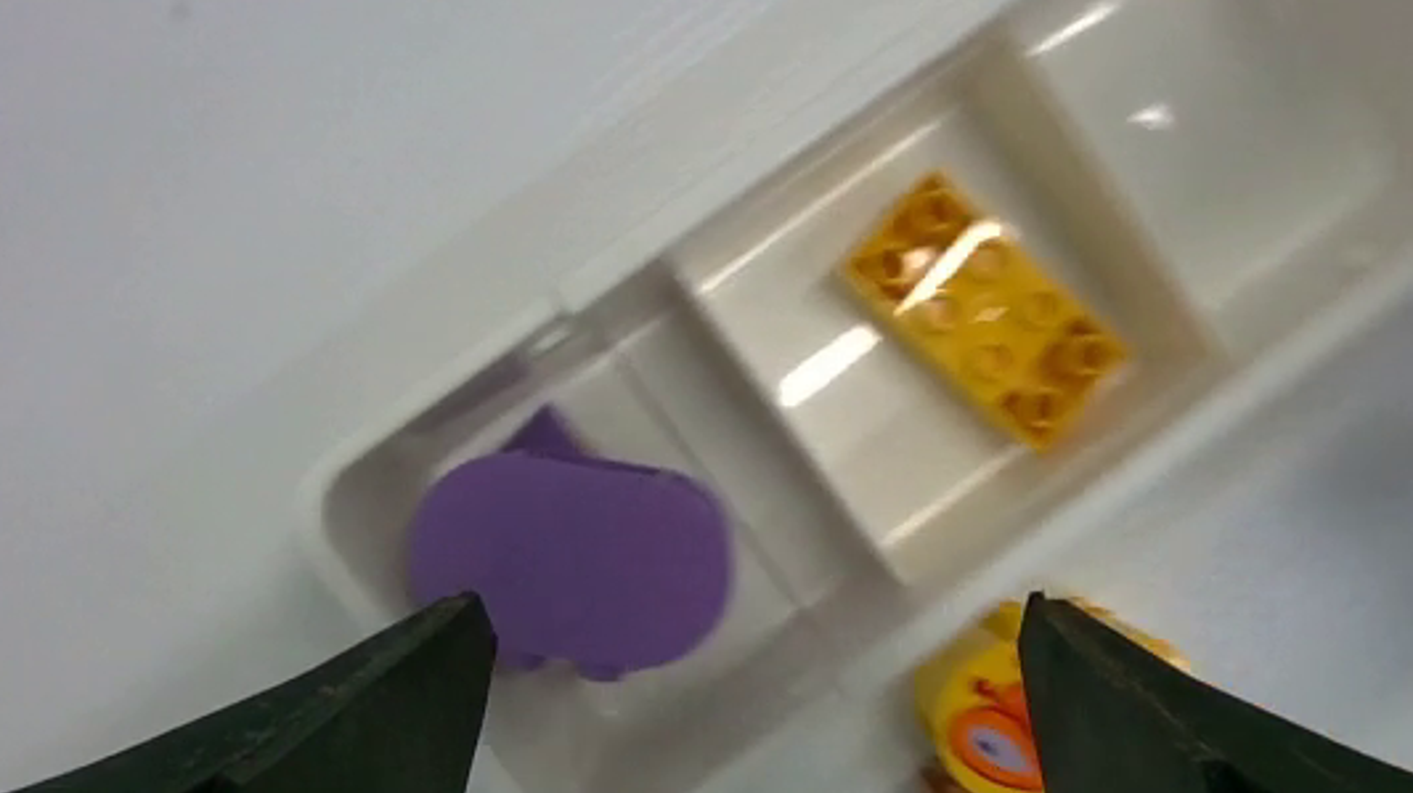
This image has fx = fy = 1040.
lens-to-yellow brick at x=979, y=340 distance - 235 millimetres
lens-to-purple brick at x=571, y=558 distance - 199 millimetres
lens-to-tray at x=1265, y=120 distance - 260 millimetres
